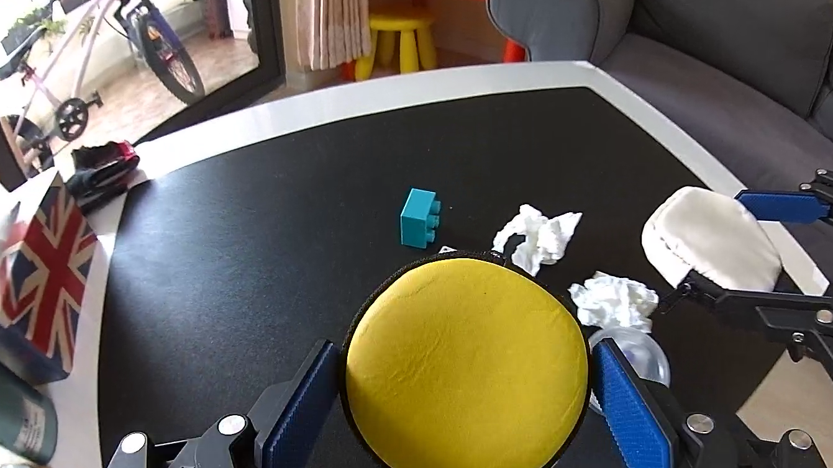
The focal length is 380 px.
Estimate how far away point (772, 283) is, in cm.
13.7
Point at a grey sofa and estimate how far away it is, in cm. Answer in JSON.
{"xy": [711, 15], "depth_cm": 75.7}
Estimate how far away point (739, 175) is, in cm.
55.0
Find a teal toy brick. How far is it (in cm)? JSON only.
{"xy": [419, 220], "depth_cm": 26.6}
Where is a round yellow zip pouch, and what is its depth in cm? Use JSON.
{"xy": [466, 378], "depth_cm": 9.9}
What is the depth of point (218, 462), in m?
0.06
